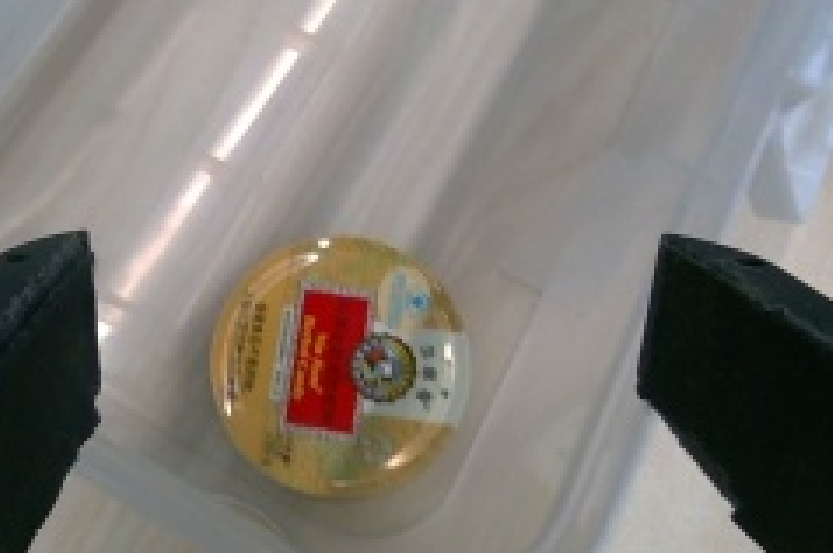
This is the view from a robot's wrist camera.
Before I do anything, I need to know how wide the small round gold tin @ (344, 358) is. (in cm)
7 centimetres

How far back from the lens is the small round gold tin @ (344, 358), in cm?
20 centimetres

